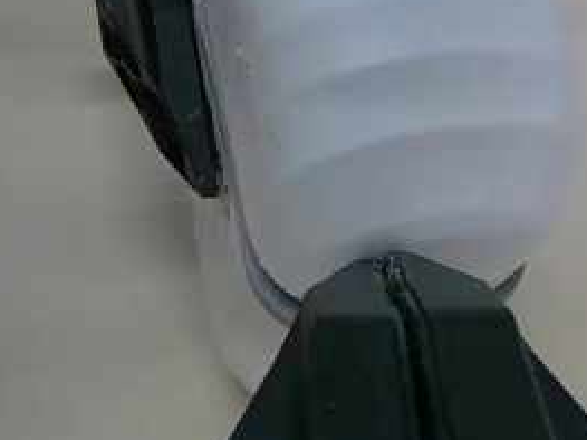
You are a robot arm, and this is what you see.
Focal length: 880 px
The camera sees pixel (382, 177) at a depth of 10 centimeters.
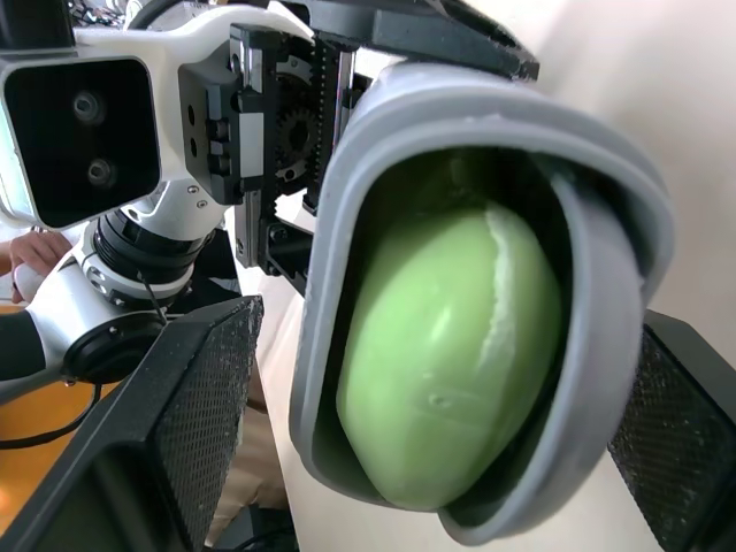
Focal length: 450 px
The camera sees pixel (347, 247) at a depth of 6 centimeters.
